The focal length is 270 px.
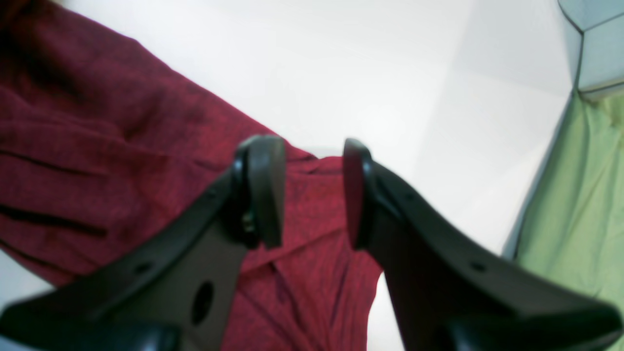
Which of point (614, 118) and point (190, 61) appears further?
point (614, 118)

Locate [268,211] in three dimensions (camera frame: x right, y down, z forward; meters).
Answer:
(-0.014, 0.012, 0.087)

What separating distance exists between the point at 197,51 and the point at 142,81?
4.4cm

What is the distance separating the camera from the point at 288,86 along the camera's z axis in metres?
0.21

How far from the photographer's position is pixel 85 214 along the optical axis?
16.0 cm

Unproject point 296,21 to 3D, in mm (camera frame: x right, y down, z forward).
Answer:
(-13, -125, 216)

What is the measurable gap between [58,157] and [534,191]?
420mm

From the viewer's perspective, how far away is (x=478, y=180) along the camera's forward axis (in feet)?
0.88

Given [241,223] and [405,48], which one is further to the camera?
[405,48]

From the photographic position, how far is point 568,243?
0.29 metres

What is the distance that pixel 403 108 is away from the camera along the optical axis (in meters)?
0.24

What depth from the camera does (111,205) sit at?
16.5cm

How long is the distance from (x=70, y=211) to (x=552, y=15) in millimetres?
517

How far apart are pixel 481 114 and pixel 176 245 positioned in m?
0.31

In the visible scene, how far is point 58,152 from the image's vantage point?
0.514ft

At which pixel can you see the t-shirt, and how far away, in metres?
(98, 146), 0.162 metres

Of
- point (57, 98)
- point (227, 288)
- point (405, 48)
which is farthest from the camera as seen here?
point (405, 48)

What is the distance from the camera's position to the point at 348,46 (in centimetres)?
23.0
